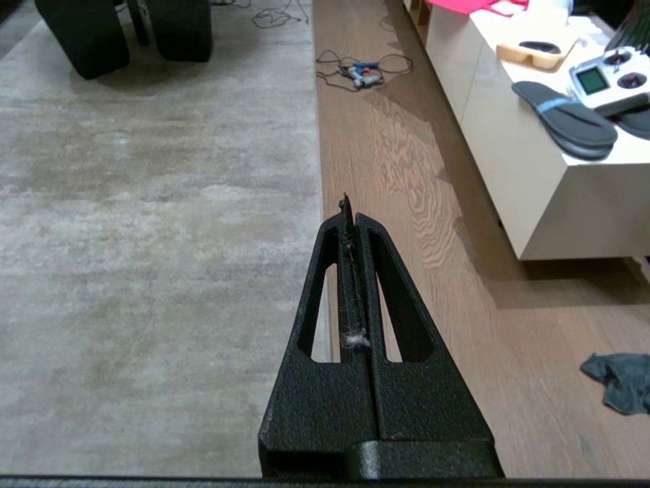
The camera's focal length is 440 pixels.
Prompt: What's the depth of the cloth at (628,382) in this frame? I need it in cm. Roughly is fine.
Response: 93 cm

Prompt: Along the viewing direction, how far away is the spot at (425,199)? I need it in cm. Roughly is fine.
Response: 138 cm

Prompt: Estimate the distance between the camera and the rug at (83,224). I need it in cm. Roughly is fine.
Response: 128 cm

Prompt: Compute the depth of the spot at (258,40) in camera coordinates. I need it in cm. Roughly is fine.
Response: 210 cm

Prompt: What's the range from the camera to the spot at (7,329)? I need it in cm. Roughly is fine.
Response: 104 cm

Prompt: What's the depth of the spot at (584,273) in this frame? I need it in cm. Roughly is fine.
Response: 119 cm

